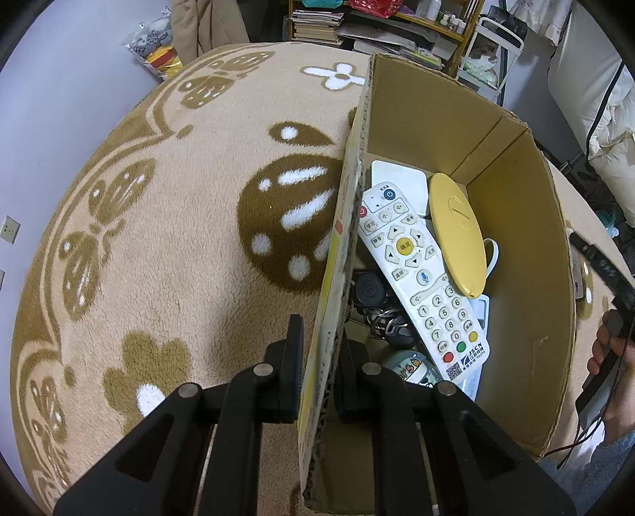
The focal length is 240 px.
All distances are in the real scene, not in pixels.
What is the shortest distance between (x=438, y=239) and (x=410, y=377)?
9.3 centimetres

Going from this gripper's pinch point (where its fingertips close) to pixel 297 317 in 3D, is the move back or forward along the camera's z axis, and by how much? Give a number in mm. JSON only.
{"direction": "back", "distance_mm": 23}

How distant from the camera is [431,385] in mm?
134

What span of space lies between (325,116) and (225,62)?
253 mm

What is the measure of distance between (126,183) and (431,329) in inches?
12.37

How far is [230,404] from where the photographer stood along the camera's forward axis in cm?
5.9

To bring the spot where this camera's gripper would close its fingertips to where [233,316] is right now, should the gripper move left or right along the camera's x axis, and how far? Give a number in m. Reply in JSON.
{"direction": "left", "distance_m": 0.058}

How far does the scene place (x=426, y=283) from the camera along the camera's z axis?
0.139m

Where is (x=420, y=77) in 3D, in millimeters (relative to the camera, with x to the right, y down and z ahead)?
(72, -125, 122)

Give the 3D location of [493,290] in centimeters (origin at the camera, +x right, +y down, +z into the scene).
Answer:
(14.6, 2.5, 15.9)

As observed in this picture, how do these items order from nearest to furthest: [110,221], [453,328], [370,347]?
[453,328]
[370,347]
[110,221]

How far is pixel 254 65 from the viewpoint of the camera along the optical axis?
0.921 ft

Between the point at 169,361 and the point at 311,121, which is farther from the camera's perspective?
the point at 311,121

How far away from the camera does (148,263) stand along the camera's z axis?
174 millimetres

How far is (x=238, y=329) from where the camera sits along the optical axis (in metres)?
0.164

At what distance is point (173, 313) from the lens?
0.536ft

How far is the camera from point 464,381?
0.137m

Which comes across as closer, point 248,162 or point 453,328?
point 453,328

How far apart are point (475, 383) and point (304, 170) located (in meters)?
0.225

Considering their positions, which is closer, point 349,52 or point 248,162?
point 248,162

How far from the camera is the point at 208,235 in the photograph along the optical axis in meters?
0.183

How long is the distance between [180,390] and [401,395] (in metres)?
0.070

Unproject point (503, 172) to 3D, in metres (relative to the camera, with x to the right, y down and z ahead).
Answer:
(0.165, -0.076, 0.157)

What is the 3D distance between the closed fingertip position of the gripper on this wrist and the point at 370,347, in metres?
0.058

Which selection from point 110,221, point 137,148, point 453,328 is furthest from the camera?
point 137,148

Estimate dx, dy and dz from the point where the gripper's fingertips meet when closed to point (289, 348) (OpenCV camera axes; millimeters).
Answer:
(-9, -1, -42)

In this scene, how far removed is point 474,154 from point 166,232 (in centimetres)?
28.1
